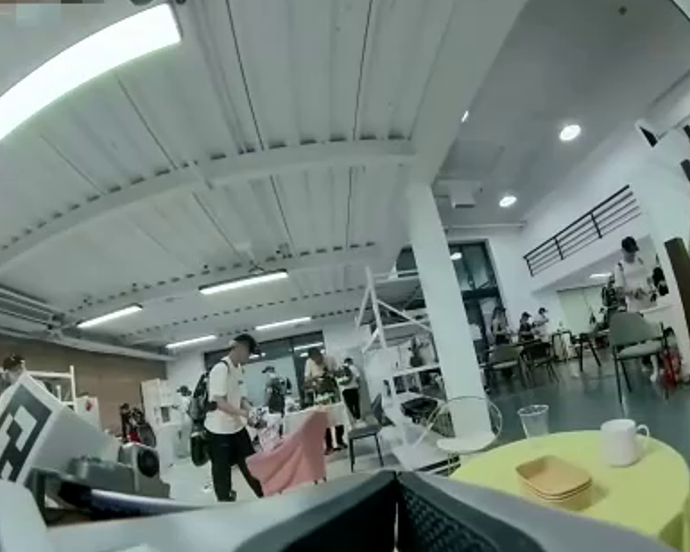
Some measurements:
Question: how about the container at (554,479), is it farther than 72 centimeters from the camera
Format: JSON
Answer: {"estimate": false}

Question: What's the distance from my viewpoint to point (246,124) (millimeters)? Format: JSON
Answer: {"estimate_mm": 1868}

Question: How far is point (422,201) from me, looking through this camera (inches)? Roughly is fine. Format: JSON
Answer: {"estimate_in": 94}

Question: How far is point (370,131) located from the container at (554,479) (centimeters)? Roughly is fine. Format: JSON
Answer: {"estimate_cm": 236}

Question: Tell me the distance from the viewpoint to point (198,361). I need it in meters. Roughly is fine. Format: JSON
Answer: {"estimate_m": 5.03}

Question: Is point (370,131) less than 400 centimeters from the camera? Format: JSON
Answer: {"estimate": true}

